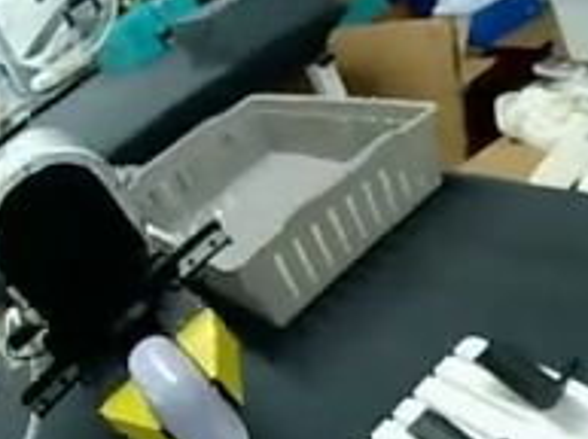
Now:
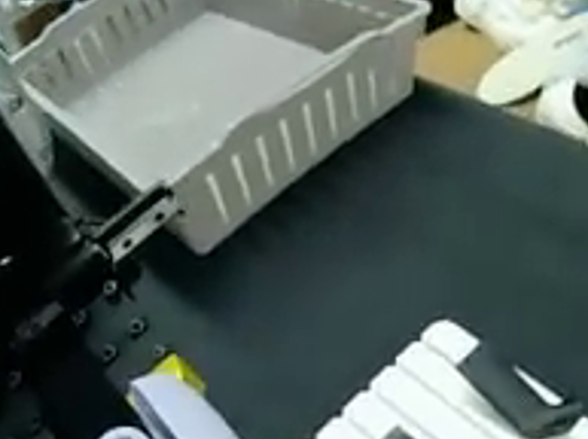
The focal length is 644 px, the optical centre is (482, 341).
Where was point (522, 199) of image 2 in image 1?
[533, 241]
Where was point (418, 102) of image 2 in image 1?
[447, 188]
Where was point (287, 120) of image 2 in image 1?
[334, 209]
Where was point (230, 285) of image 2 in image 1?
[304, 345]
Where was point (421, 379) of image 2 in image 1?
[453, 381]
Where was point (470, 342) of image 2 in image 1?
[491, 348]
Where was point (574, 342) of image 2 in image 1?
out of view
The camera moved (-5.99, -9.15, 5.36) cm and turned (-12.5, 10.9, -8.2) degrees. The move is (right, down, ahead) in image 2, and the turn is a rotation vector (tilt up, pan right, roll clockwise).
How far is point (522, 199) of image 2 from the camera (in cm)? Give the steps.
Same point in image 1: (533, 241)
Lens distortion: small
Corrected for the turn = (533, 241) rotated by (12.5, -10.9, 8.2) degrees = (435, 89)
Disparity in y = 89 − 199 = -110 px
Pixels from centre = 89 − 341 = -252 px
Depth = (focal length × move down − pixels from centre × move ahead) / disparity = (644 × (-9.15) − (-252) × 5.36) / (-110) = (-5892.6 − (-1350.72)) / (-110) = -4541.88 / (-110) = 41.3 cm
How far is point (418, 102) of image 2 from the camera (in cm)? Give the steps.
Same point in image 1: (447, 188)
Lens distortion: too large to triangulate
Depth ≈ 48.1 cm
